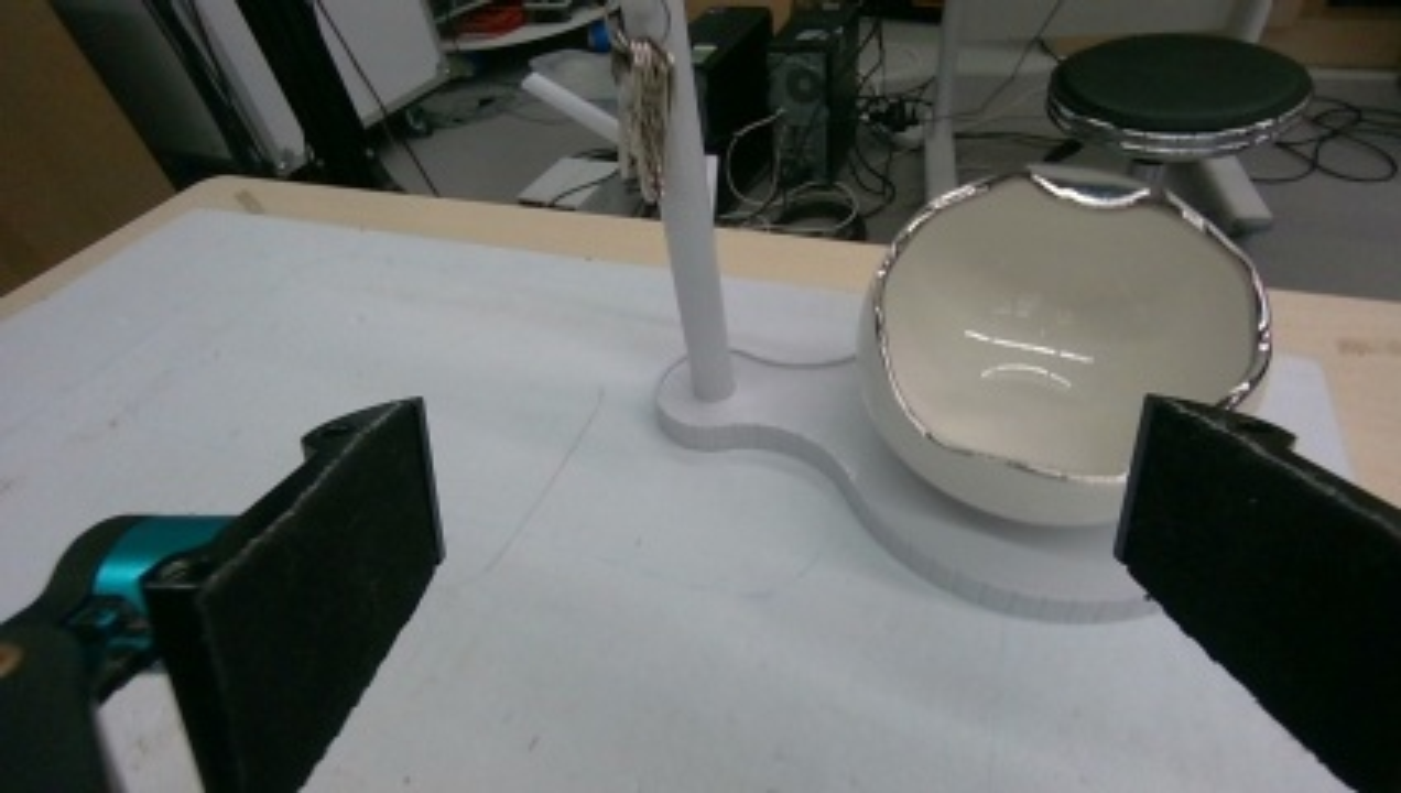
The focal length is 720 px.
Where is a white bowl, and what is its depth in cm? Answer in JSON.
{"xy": [1059, 355], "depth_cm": 30.5}
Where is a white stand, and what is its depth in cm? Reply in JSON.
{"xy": [989, 573], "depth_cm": 26.5}
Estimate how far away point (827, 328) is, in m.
0.391
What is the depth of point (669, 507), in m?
0.320
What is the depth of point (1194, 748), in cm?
22.8
